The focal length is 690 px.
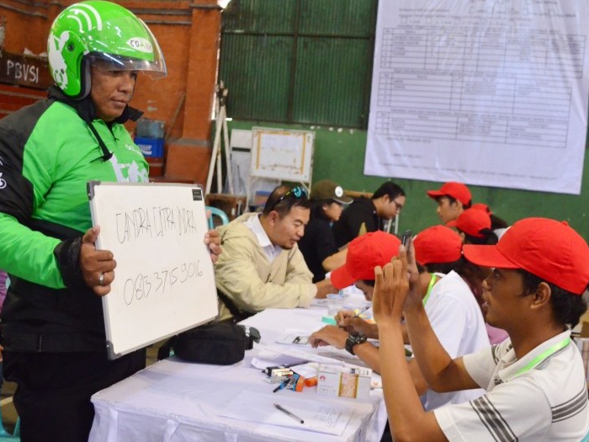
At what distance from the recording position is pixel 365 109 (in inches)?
354

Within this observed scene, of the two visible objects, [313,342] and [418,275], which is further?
[313,342]

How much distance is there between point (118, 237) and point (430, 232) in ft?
4.72

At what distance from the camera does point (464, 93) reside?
8541 millimetres

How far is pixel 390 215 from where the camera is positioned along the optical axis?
5924 millimetres

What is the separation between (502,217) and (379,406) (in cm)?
697

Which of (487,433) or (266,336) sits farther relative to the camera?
(266,336)

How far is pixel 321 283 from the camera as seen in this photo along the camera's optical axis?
3.47 meters

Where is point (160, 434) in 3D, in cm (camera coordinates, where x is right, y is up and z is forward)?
(-34, -54, 173)

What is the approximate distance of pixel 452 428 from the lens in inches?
56.5

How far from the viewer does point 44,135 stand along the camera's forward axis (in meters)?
1.62

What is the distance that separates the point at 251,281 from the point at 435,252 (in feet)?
3.04

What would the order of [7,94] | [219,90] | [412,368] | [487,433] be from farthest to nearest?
[219,90]
[7,94]
[412,368]
[487,433]

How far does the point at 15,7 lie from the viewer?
889 cm

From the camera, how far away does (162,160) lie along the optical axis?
365 inches

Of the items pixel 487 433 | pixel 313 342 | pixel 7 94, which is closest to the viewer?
pixel 487 433

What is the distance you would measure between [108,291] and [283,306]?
172 centimetres

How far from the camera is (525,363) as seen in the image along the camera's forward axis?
1.53 m

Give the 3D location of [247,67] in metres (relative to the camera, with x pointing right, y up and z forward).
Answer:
(-0.63, 2.06, 9.29)

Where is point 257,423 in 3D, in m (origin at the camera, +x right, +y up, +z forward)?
(-0.09, -0.50, 1.71)

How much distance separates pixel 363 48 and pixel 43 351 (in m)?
7.85

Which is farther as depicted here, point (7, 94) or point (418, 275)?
point (7, 94)

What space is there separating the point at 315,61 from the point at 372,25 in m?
0.86
